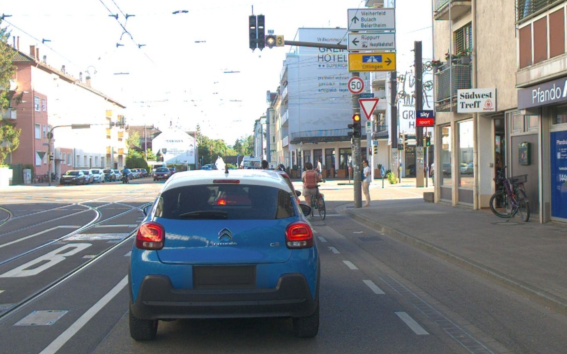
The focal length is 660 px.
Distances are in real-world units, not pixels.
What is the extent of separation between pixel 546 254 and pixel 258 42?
1502cm

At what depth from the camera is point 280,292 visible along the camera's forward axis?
18.1ft

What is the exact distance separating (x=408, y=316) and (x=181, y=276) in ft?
8.76

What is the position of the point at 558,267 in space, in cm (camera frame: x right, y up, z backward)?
(368, -115, -882)

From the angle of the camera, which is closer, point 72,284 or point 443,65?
point 72,284

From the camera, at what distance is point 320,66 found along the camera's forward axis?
7395cm

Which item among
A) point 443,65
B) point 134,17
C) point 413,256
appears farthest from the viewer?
point 443,65

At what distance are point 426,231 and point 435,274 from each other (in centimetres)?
491

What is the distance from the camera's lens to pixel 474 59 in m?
18.9

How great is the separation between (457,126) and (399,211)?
364 centimetres

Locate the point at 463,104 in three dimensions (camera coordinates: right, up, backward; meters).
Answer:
(4.86, 1.86, -17.79)

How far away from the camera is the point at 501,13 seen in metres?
17.1

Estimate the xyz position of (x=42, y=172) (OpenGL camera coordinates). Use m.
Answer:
(-25.89, 0.47, -71.75)

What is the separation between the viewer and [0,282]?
29.7 feet

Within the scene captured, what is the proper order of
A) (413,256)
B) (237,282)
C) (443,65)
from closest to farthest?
(237,282), (413,256), (443,65)

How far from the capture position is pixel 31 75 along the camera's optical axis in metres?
69.0

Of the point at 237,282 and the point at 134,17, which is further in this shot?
the point at 134,17

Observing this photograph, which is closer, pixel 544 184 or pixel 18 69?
pixel 544 184

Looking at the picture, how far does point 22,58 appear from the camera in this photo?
69.2 metres

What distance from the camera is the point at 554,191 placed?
14.5 m

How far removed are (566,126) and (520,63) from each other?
167 cm

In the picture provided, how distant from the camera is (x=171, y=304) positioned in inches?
220

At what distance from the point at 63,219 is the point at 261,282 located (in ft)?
51.4
